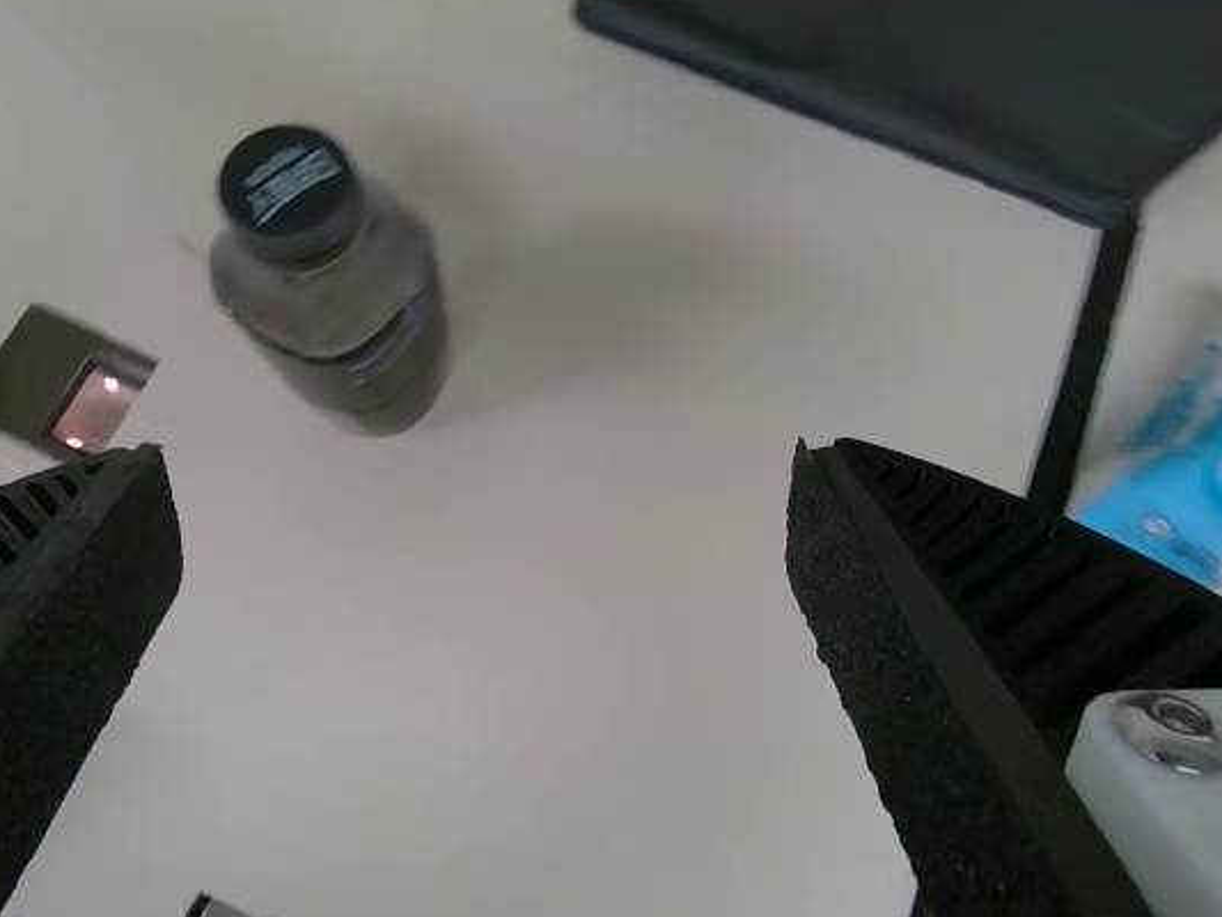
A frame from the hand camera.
**In the robot's view, is the black cap at (285,184) narrower than 1 in? True or false?**
False

**Toward which side of the image, left or right, must the bottle move to be horizontally centred?**
Right

